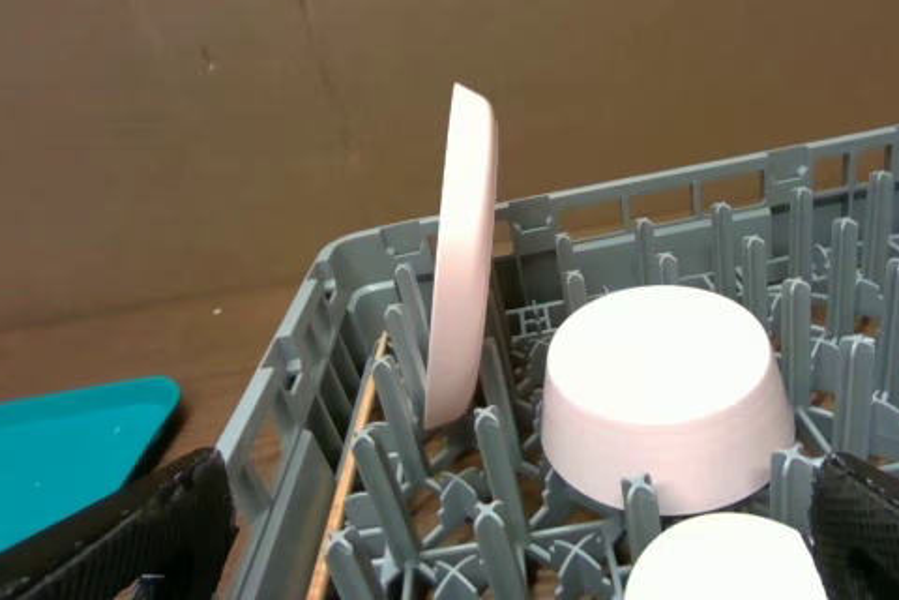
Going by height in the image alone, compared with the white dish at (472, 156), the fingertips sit lower.
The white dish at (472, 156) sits 18.5 cm from the gripper's fingertips.
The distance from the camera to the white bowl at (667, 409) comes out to 23.9 cm.
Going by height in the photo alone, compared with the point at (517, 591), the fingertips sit higher.
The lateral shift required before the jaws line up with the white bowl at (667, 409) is 5.8 cm right.
